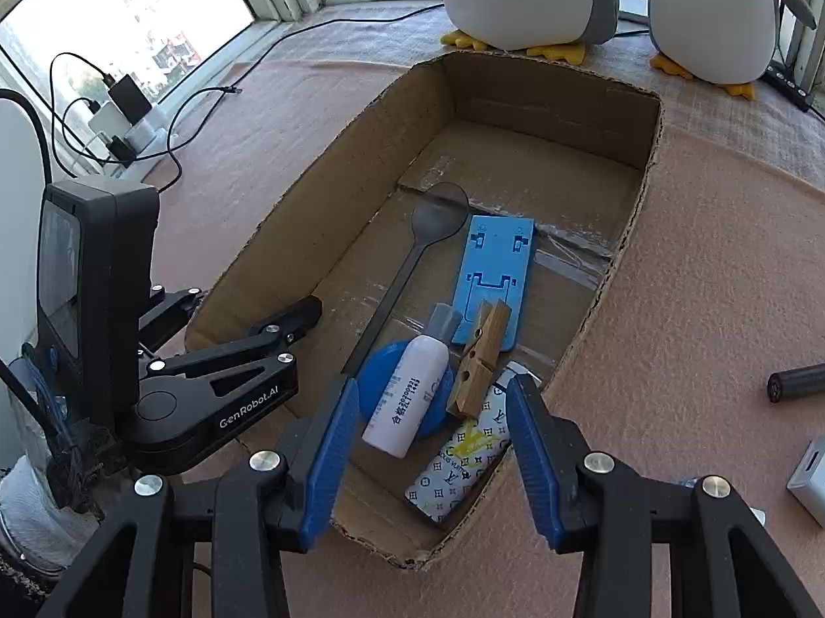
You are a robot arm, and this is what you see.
| front-most of the white bottle at (408,393), the cardboard box at (554,145) | The white bottle. |
| width of the white bottle at (408,393) | 2.0 centimetres. |
